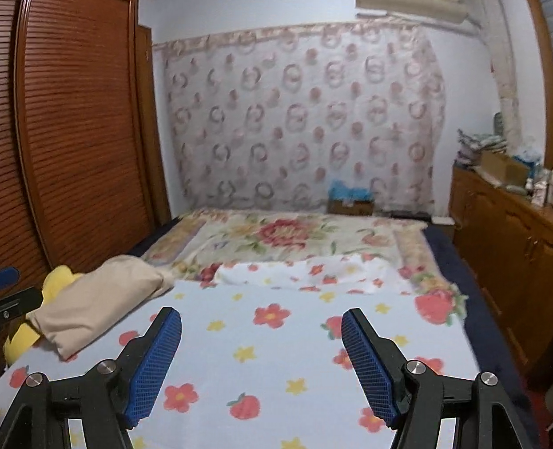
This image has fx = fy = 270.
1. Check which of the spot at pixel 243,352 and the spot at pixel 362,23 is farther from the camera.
the spot at pixel 362,23
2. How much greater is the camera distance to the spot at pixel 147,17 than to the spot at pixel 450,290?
1.02m
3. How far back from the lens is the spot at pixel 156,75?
2.03m
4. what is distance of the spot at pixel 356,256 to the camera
0.86m
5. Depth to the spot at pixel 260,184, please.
2.24m
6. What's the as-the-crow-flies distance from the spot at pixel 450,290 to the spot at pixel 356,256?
0.37m
